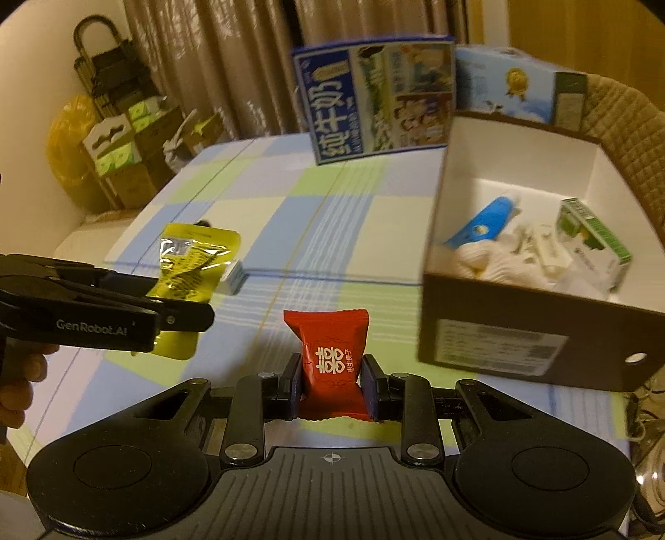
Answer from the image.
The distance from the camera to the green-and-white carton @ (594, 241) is 26.1 centimetres.
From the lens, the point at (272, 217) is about 46.8 centimetres away.
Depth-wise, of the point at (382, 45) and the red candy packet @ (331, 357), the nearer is the red candy packet @ (331, 357).
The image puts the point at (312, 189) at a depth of 50.3 centimetres.
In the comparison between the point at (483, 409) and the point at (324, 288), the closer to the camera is the point at (483, 409).
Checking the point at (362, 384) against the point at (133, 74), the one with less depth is the point at (362, 384).
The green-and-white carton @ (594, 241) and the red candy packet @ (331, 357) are 34.0 centimetres apart.
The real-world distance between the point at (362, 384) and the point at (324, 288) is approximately 23.2 centimetres.
